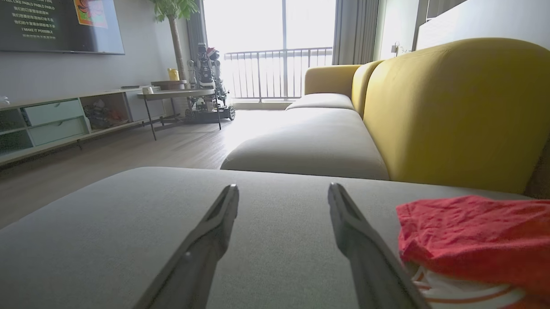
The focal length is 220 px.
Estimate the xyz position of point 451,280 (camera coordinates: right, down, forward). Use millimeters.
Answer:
(177, 126, 215)

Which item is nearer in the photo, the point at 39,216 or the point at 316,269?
the point at 316,269

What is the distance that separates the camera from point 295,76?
3593mm

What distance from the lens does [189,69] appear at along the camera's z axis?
313.1 cm

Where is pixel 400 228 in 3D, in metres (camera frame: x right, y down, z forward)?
(0.185, 0.110, 0.325)

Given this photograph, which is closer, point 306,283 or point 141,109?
point 306,283

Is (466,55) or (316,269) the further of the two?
(466,55)

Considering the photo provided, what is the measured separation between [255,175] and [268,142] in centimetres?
32.4

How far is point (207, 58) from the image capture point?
2.811m

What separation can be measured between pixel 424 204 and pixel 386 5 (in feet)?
9.425

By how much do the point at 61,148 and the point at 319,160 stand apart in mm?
2680

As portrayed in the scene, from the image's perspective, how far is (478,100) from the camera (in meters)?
0.467

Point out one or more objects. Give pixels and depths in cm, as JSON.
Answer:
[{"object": "wall screen", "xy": [53, 20], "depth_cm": 183.2}, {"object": "balcony railing", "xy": [279, 72], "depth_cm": 363.5}]

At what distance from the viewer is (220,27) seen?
142.39 inches

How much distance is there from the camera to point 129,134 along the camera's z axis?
8.327 ft

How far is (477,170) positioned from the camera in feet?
1.654

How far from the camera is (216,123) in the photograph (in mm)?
2860

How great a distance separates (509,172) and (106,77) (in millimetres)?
3151
